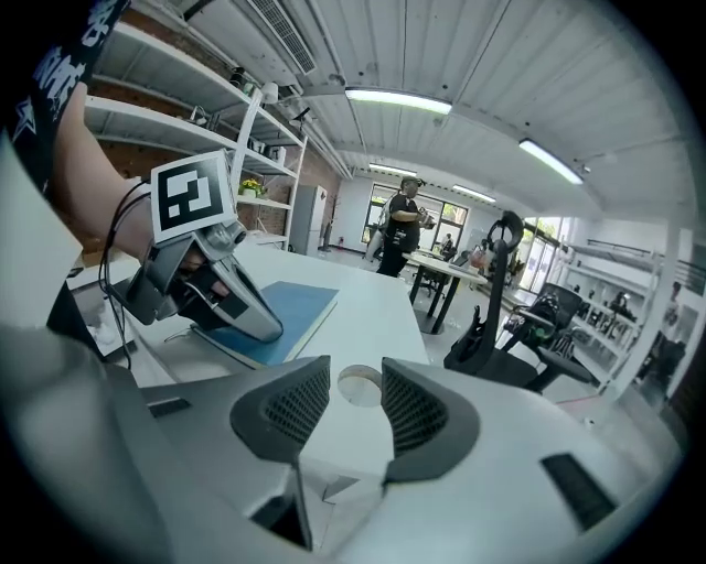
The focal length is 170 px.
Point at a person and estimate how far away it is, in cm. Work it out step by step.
Pixel: (399, 232)
Edge pixels: (385, 224), (419, 230)
Apparent size = √((419 − 385)² + (230 − 224)²) = 35 px
True size ≈ 39.2 cm
Distance from the camera = focal length × true size / apparent size = 170 × 39.2 / 35 = 190.4 cm
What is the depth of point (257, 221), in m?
2.247
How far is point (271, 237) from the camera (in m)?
1.858
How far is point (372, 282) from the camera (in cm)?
52.7
